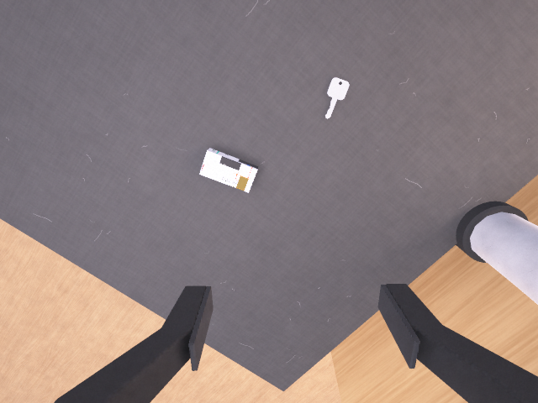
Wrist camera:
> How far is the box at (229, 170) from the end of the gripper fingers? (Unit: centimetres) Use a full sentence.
The separation between the fingertips and the box at (229, 170) measures 29.4 centimeters.
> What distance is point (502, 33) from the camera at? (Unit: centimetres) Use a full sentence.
Point (502, 33) is at a depth of 35.1 centimeters.
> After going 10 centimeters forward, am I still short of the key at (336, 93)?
yes
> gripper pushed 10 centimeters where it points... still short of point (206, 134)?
yes
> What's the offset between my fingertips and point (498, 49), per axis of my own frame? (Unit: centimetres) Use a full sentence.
Relative to the gripper's fingertips, point (498, 49) is positioned 26.4 centimeters to the right, 12.7 centimeters up and 29.8 centimeters forward.
